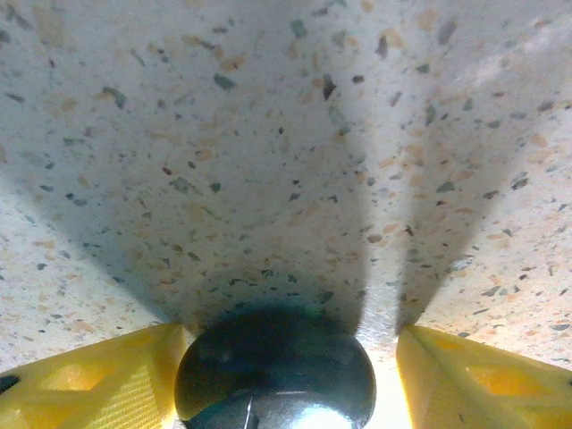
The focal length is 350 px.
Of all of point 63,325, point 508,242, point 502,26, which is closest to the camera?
point 502,26

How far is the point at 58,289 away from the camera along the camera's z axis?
83 mm

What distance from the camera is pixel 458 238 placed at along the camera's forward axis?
0.225 feet

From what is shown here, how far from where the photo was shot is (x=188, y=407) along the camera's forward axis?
0.07m

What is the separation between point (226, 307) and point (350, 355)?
0.103 feet

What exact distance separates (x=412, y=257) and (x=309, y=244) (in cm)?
2.2

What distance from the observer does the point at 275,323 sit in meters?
0.08

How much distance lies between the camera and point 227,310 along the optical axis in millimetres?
86

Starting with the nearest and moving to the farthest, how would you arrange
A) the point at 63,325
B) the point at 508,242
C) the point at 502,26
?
the point at 502,26, the point at 508,242, the point at 63,325

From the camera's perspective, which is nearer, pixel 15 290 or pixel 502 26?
pixel 502 26

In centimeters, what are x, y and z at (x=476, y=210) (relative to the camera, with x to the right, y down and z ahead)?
(3.5, -0.1, 6.4)

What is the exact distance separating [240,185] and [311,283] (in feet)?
0.10

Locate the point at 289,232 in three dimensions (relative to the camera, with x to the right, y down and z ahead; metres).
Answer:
(0.001, 0.004, 0.069)

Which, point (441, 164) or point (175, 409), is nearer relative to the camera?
point (441, 164)

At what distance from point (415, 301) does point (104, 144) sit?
7.3cm

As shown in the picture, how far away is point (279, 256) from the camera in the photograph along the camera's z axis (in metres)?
0.07

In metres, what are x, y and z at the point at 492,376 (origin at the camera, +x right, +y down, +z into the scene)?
(0.039, 0.030, 0.064)

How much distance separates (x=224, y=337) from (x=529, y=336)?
0.08 metres

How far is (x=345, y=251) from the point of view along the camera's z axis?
0.07m

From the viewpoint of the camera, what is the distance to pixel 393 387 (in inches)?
4.29

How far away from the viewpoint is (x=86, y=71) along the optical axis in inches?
1.99
